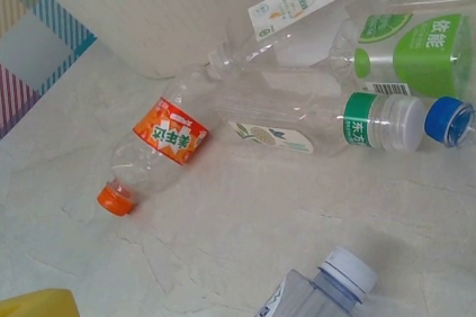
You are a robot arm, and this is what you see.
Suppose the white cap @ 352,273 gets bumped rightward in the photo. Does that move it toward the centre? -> no
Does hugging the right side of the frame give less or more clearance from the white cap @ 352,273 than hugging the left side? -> less
